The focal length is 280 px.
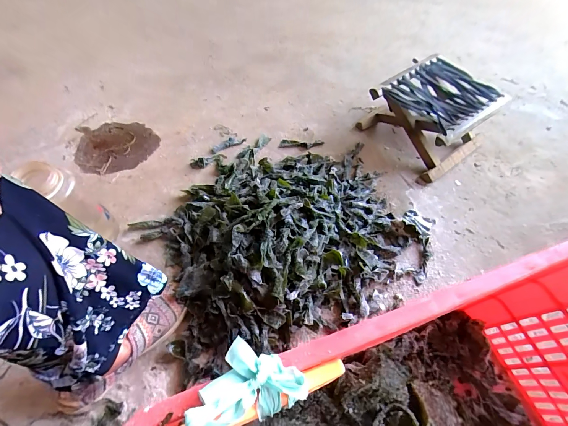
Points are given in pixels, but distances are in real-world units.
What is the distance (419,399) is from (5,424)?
594mm

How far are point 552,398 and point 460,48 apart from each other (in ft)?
3.924

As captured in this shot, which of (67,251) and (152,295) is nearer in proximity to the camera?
(67,251)

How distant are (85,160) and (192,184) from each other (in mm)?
290

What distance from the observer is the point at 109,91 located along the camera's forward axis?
2.760 ft

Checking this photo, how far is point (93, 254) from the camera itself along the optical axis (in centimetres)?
32.8

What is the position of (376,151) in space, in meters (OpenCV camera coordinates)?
(0.244, -0.163, 0.751)

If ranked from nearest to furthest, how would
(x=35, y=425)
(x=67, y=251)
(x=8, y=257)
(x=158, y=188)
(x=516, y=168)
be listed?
(x=8, y=257) < (x=67, y=251) < (x=35, y=425) < (x=158, y=188) < (x=516, y=168)

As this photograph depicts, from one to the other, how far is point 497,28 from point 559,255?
3.921 ft

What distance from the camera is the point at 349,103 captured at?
2.736 ft

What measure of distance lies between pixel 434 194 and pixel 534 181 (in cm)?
27.8

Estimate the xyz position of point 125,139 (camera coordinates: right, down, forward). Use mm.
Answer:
(-405, -189, 729)

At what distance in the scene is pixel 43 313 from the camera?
0.272 m

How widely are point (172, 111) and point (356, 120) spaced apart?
0.528 metres

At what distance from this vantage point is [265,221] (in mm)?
499

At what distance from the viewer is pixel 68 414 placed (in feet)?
1.379

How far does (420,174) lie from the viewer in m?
0.704

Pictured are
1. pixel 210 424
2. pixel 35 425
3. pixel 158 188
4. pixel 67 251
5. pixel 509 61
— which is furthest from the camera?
pixel 509 61

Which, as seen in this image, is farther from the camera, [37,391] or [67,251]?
[37,391]

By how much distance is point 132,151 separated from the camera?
0.708m

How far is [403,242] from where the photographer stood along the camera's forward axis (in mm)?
601

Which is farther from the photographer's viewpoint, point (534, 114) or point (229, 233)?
point (534, 114)

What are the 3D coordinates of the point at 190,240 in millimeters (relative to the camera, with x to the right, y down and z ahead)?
(-186, 55, 565)
